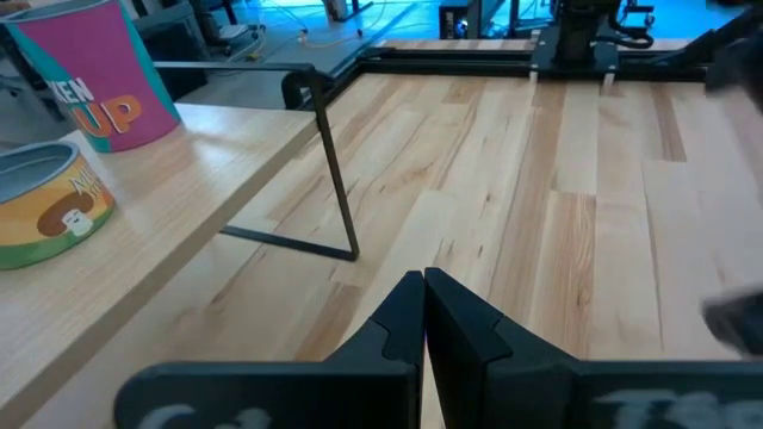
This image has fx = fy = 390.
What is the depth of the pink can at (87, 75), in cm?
22.9
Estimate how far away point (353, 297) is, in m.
0.328
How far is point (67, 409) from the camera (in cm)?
28.0
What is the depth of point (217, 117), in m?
0.286
